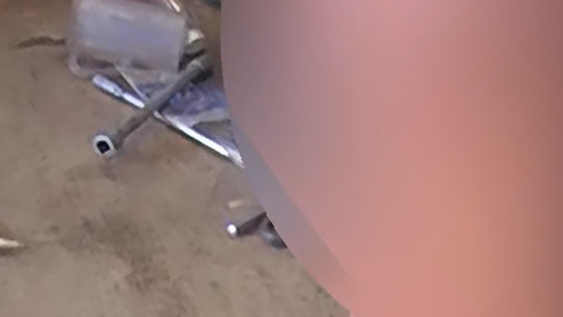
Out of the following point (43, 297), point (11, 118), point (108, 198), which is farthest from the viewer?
point (11, 118)

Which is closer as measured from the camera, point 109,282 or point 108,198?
point 109,282

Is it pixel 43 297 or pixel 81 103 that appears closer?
pixel 43 297

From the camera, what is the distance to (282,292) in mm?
736

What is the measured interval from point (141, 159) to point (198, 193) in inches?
3.58

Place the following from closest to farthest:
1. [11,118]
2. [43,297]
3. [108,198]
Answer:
[43,297], [108,198], [11,118]

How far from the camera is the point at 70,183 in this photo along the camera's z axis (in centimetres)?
85.6

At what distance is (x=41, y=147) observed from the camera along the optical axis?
36.57 inches

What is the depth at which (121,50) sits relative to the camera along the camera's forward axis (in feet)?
3.519

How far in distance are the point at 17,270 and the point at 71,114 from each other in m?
0.310

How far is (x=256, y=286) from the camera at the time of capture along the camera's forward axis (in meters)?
0.739

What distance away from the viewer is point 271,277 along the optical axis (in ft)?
2.462

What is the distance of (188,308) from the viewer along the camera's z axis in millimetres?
709

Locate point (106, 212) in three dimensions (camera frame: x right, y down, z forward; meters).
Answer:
(-0.165, 0.051, 0.816)

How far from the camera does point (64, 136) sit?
954 millimetres

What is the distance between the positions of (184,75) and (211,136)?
0.142 meters

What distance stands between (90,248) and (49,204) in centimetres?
7.7

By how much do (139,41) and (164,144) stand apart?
0.190 m

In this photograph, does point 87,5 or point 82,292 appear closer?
point 82,292

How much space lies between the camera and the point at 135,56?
1072 mm

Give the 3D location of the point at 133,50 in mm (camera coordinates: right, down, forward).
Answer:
(-183, -134, 1071)

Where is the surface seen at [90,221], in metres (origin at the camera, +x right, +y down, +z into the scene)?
(-0.177, 0.059, 0.802)

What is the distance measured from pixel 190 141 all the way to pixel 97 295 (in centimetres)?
28.9
